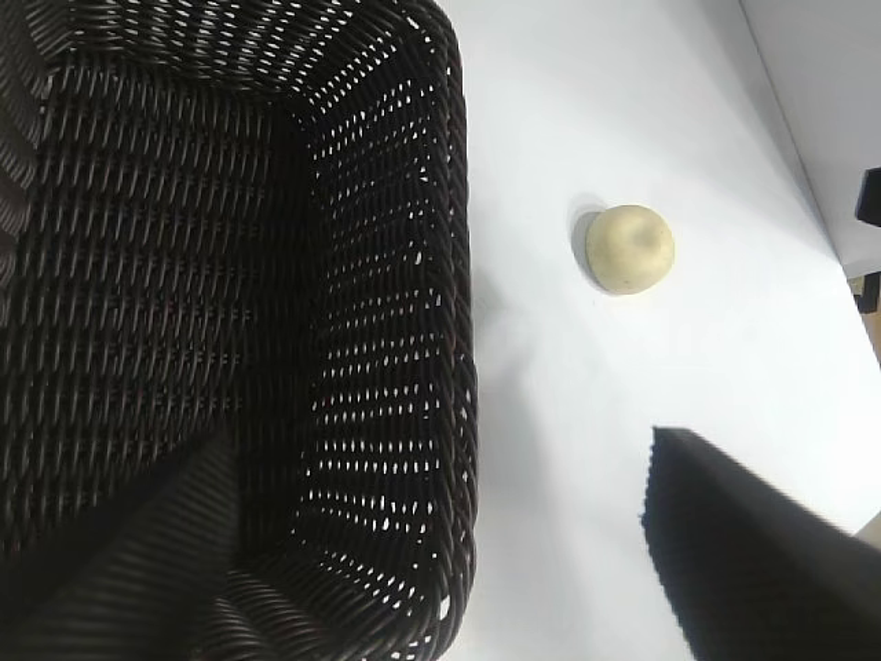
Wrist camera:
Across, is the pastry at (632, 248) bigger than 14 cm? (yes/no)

No.

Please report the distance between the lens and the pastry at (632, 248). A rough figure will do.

The camera is 61 cm from the pastry at (632, 248).

